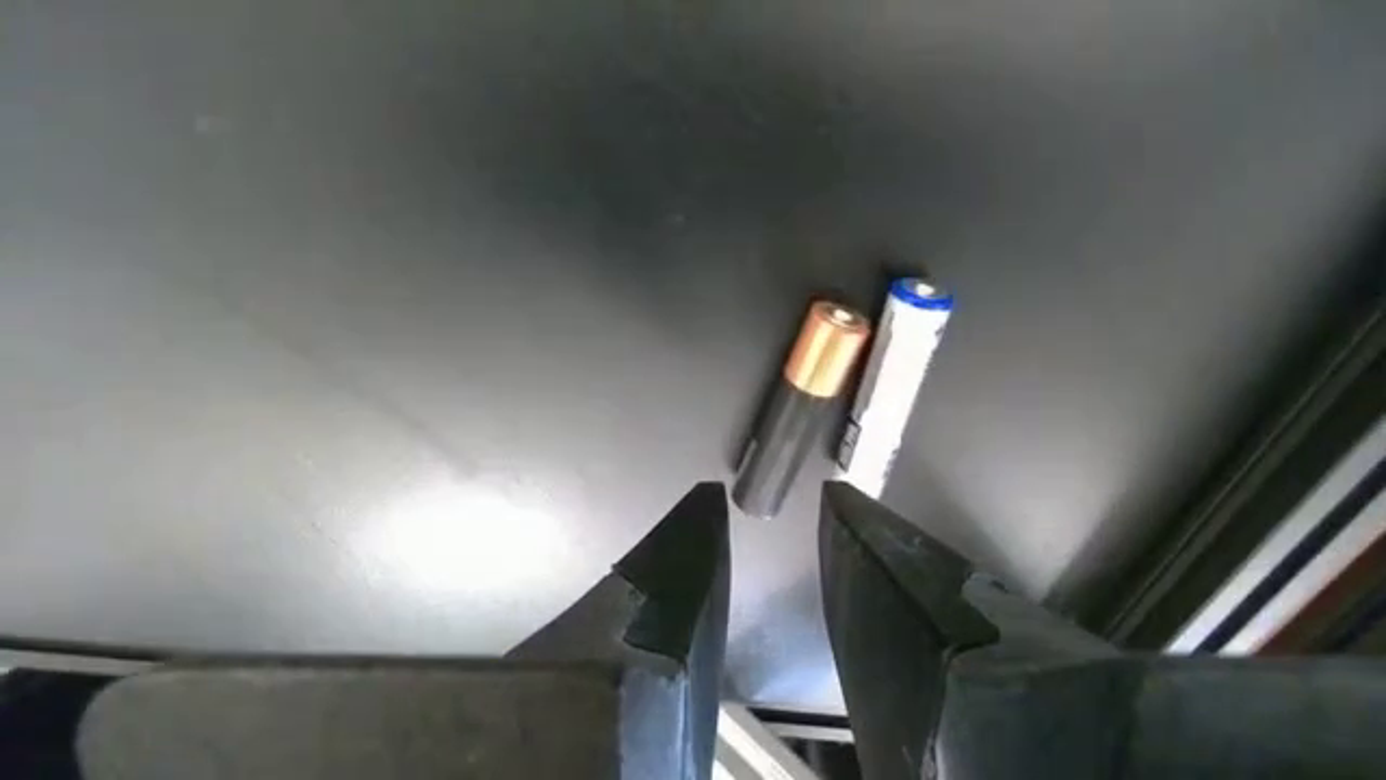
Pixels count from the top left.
(1) What distance separates the copper-and-black battery at pixel [834, 332] from the camera? Round it.
Solution: That's 11 cm.
(2) Find the true width of the copper-and-black battery at pixel [834, 332]. Round it.
Solution: I'd put it at 1 cm.
(3) What's the depth to the bright white battery at pixel [917, 313]? Round it.
Solution: The bright white battery at pixel [917, 313] sits about 11 cm away.
